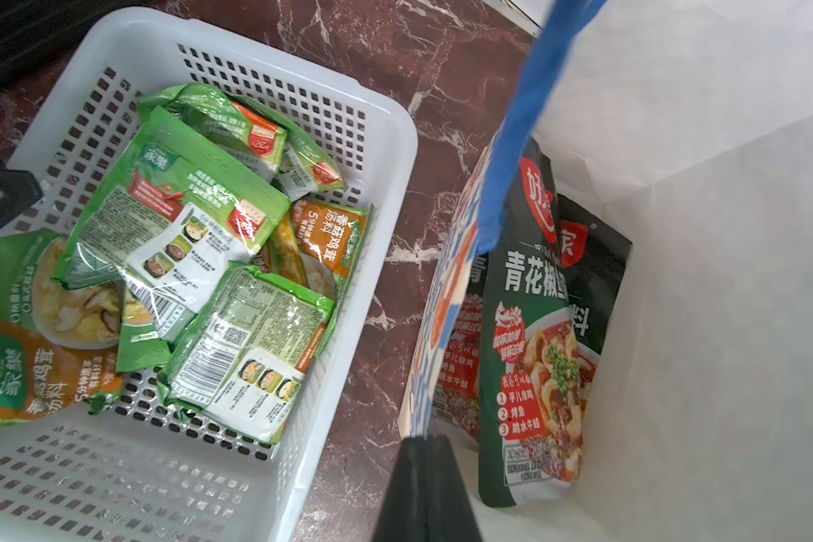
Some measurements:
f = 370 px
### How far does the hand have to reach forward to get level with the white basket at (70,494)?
0.096 m

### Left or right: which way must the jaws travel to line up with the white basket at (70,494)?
left

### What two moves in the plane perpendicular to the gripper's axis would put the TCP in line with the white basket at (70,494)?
left: 0.255 m / down: 0.177 m

